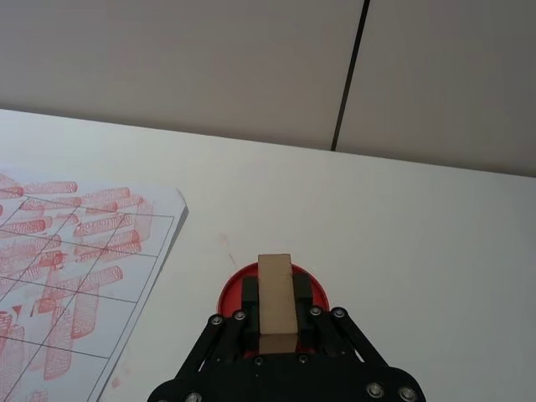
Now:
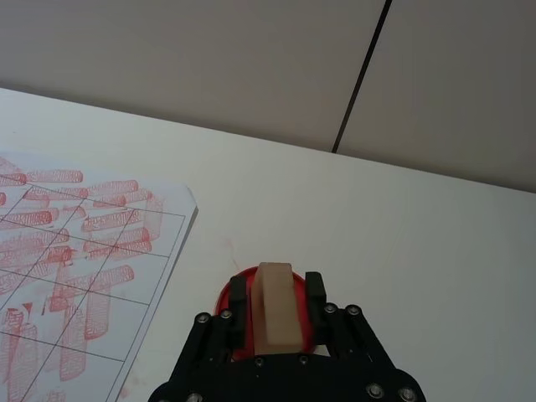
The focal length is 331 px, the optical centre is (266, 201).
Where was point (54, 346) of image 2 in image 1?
[41, 346]
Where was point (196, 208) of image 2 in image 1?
[185, 208]
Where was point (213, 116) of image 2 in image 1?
[204, 124]
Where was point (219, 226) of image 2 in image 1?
[208, 225]
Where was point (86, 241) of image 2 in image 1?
[77, 245]
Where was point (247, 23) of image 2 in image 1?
[226, 28]
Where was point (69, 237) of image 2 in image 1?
[61, 242]
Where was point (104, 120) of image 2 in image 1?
[99, 134]
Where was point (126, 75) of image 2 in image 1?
[119, 91]
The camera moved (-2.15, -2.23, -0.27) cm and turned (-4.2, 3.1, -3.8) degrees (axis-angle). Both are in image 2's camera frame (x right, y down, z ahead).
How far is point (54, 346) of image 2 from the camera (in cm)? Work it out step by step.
Match in image 1: (41, 346)
Lens distortion: small
Corrected for the turn = (41, 346) rotated by (4.2, -3.1, 3.8) degrees = (12, 307)
Shift in x = 12 - 54 = -42 px
Pixels from centre = 12 - 266 = -254 px
Depth = (focal length * move right - pixels from centre * move ahead) / shift = (331 * (-2.15) - (-254) * (-0.27)) / (-42) = (-711.65 - 68.58) / (-42) = -780.23 / (-42) = 18.6 cm
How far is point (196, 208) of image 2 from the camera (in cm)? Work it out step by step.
Match in image 1: (185, 208)
Lens distortion: small
Corrected for the turn = (185, 208) rotated by (4.2, -3.1, 3.8) degrees = (166, 178)
Shift in x = 166 - 196 = -30 px
Pixels from centre = 166 - 266 = -100 px
Depth = (focal length * move right - pixels from centre * move ahead) / shift = (331 * (-2.15) - (-100) * (-0.27)) / (-30) = (-711.65 - 27) / (-30) = -738.65 / (-30) = 24.6 cm
